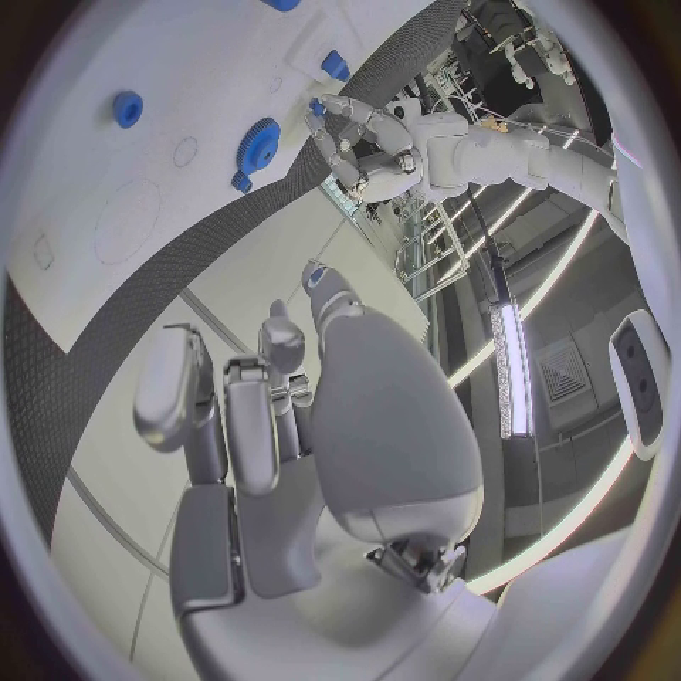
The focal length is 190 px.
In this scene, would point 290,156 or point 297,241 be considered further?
point 297,241

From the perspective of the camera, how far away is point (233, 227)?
0.301 meters

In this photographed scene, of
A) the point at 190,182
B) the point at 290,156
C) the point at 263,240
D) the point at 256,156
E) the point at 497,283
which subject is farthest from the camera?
the point at 263,240

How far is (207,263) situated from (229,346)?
1.560ft

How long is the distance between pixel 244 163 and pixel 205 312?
0.648m

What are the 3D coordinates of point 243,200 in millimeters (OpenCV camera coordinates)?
(-147, -180, 258)

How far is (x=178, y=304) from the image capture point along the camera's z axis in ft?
1.936

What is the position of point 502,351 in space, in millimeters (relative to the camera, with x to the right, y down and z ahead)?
(546, 30, 475)

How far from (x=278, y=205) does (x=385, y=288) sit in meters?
0.802

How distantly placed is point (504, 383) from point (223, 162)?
766 mm

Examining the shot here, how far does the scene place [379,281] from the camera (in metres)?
1.079

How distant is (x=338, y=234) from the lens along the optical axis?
0.942 m

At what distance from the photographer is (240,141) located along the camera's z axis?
0.140 meters

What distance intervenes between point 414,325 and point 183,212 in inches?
51.45

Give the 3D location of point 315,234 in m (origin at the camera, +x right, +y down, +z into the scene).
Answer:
(-0.090, -0.410, 0.880)

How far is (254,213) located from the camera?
1.126ft

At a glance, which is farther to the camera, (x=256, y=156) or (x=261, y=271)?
(x=261, y=271)

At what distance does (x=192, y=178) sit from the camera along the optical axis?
12.2 centimetres

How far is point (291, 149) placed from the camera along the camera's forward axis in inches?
9.64

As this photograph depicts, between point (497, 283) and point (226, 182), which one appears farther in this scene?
point (497, 283)

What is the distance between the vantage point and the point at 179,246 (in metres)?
0.179

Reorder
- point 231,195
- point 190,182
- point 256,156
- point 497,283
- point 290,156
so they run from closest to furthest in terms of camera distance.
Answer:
1. point 190,182
2. point 256,156
3. point 231,195
4. point 290,156
5. point 497,283

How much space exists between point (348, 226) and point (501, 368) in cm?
87.4
